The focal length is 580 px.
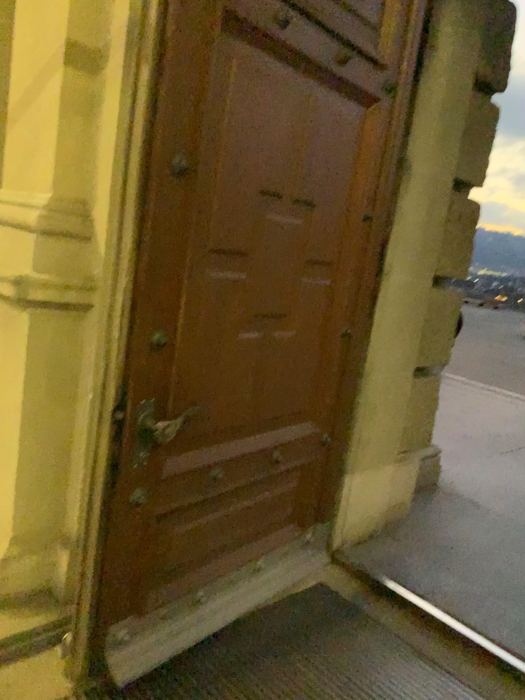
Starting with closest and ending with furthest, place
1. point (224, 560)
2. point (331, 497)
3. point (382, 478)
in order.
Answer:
point (224, 560)
point (331, 497)
point (382, 478)

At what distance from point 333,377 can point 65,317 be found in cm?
119

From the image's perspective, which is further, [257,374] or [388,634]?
[388,634]

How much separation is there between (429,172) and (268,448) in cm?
155

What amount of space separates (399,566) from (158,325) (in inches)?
77.6

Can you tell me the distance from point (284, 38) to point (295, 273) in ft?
2.68

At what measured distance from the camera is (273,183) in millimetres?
2029

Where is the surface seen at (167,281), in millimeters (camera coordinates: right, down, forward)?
(-288, -184, 1764)

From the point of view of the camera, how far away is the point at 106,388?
5.80 ft

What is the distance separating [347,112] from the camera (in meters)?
2.27

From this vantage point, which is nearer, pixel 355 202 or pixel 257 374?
pixel 257 374

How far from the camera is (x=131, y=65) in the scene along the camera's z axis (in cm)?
200

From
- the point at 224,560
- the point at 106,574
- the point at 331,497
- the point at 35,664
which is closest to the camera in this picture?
the point at 106,574

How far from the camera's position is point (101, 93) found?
2215 millimetres

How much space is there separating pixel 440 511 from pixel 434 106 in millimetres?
2453

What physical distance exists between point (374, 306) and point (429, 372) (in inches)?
34.1

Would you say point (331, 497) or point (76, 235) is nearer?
point (76, 235)

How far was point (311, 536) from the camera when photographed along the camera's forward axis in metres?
2.84

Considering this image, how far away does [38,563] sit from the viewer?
94.8 inches

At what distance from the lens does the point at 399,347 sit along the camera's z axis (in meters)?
2.98

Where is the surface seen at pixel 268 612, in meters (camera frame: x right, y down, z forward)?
(0.03, 1.15, 2.47)

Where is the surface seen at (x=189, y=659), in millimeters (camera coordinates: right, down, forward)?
(-271, 1177, 2156)

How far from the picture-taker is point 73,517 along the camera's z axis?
2467 mm
